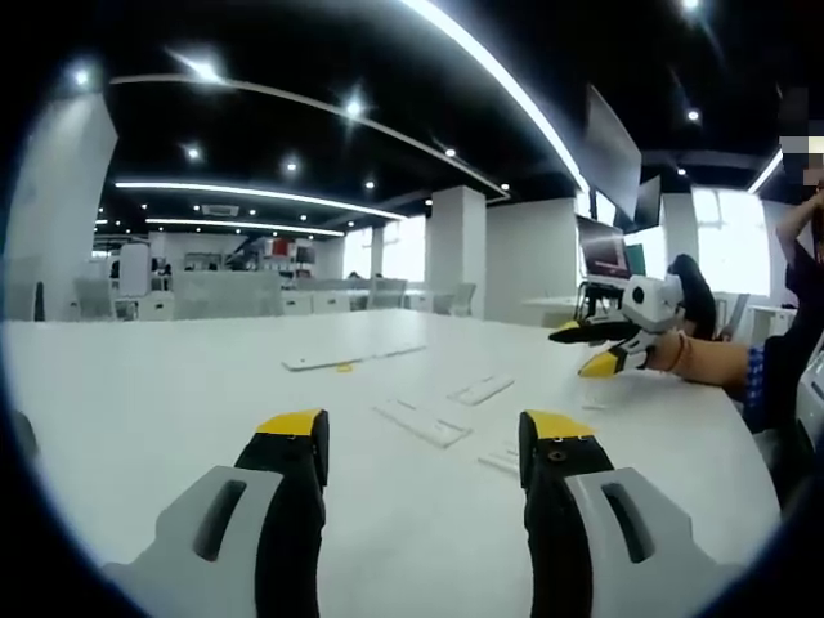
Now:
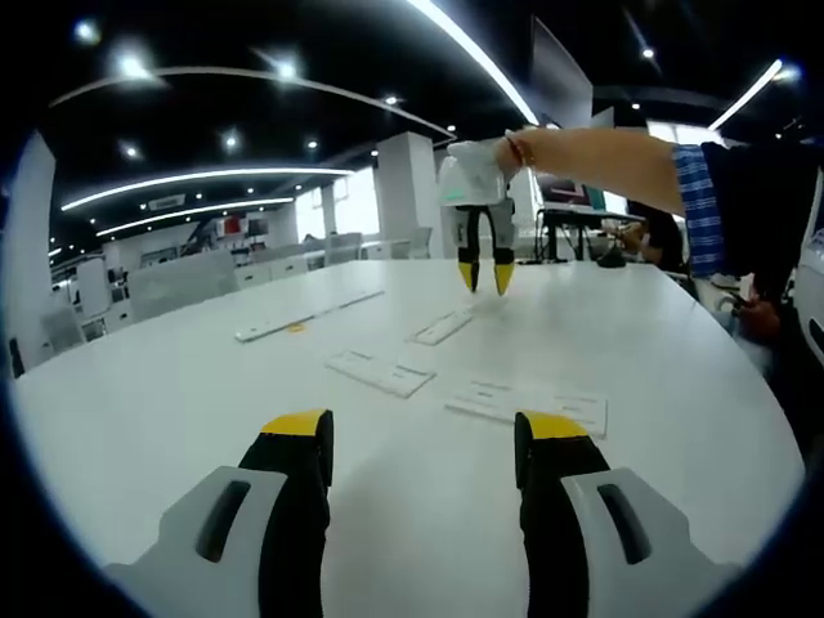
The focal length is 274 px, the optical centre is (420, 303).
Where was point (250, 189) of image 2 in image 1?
[303, 216]
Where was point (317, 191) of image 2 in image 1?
[368, 230]
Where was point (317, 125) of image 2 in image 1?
[376, 166]
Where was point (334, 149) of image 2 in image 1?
[390, 193]
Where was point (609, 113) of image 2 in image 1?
[656, 181]
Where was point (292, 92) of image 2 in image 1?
[357, 130]
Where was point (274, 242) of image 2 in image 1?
[320, 273]
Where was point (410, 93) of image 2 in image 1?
[467, 147]
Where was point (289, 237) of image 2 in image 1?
[334, 271]
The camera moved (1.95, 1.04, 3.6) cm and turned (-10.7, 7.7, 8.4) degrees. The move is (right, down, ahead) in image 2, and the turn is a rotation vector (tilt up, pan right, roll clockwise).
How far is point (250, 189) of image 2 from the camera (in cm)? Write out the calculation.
Same point in image 1: (303, 216)
Lens distortion: too large to triangulate
Depth by eye ≈ 484.9 cm
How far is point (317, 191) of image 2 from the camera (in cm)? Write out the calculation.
Same point in image 1: (368, 230)
Lens distortion: too large to triangulate
Depth by eye ≈ 551.1 cm
